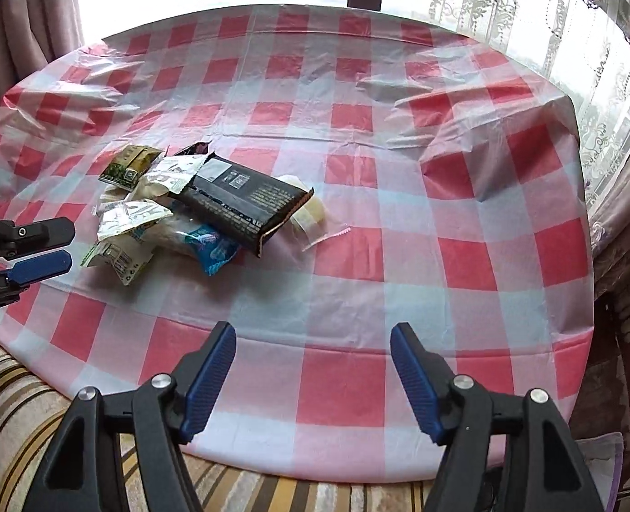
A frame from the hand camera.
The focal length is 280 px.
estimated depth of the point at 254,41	383 mm
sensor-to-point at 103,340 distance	169 mm
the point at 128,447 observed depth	112 mm
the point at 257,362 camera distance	175 mm
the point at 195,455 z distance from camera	127 mm
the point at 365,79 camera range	368 mm
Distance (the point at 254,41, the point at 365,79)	215 mm
